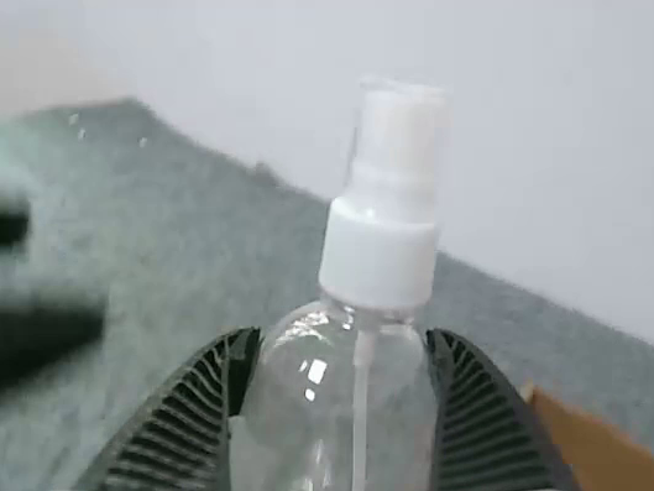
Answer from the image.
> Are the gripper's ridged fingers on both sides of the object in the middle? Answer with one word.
Yes
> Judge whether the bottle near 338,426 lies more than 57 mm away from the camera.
Yes.
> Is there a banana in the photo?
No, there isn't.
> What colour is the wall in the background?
The wall is white.
